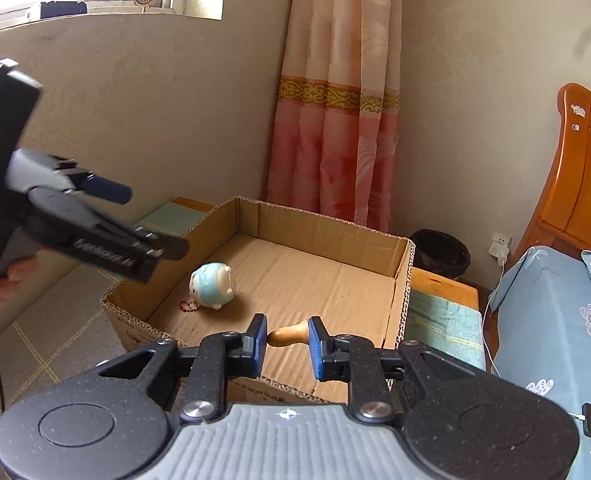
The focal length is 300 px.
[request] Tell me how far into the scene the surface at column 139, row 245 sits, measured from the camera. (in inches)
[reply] The depth is 6.5 in.
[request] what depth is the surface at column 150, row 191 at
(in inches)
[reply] 19.4 in from the camera.
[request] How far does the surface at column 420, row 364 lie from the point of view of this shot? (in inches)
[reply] It's about 3.0 in away.
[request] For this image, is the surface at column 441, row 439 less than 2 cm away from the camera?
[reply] No.
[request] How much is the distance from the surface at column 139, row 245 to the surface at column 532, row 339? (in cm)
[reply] Around 89.9 cm, point to point.
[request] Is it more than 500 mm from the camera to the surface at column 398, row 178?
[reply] Yes.
